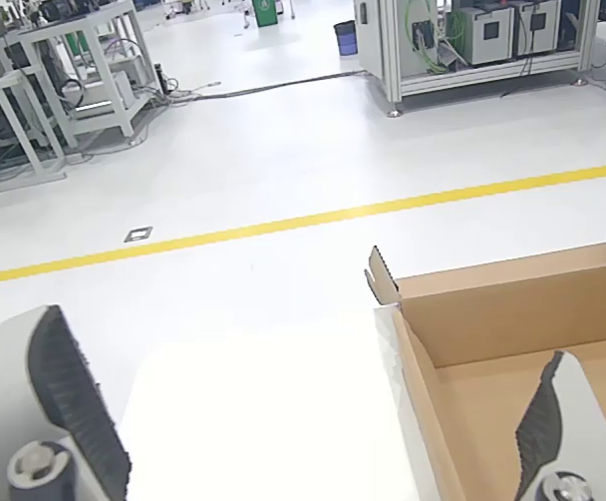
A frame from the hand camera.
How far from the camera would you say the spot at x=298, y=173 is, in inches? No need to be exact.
101 inches
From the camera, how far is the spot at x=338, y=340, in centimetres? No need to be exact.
45 centimetres
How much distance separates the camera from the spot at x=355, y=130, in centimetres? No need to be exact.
293 centimetres
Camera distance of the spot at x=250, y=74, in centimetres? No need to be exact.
439 centimetres
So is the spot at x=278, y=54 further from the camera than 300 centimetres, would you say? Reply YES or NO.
YES
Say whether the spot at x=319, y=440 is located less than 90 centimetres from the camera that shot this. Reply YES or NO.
YES
